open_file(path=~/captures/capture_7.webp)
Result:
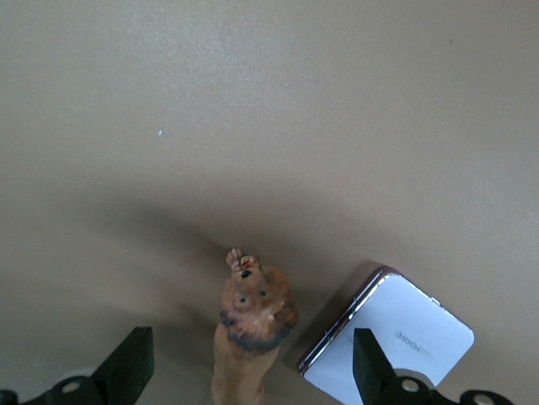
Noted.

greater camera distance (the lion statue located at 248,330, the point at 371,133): The point at 371,133
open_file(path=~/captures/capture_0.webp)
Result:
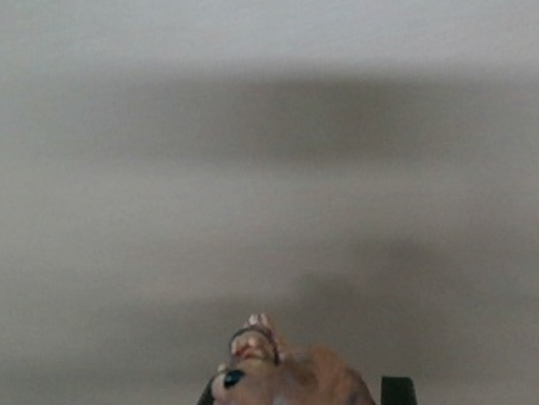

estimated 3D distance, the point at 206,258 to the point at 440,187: 8.3 centimetres
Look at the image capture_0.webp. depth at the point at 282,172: 22.6 centimetres
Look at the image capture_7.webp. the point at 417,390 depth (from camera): 9.9 centimetres
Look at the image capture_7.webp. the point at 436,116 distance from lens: 19.1 centimetres
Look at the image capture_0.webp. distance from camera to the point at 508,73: 20.9 centimetres
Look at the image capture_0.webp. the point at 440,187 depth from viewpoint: 22.1 centimetres
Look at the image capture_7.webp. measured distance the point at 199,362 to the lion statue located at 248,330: 8.7 centimetres
